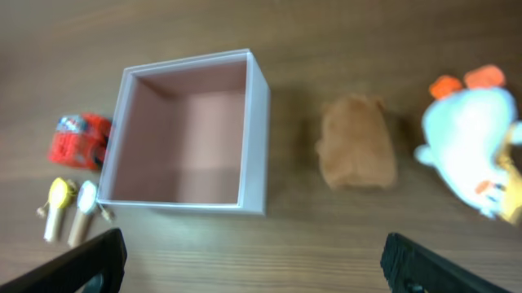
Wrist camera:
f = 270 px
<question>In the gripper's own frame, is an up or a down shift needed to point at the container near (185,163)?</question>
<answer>down</answer>
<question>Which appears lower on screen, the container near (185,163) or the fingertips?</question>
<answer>the fingertips</answer>
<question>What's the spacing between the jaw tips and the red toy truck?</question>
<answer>42.4 cm</answer>
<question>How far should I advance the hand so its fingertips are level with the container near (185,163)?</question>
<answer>28.8 cm</answer>
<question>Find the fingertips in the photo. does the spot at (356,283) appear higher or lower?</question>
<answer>lower</answer>
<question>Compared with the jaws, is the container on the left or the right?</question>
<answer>left</answer>
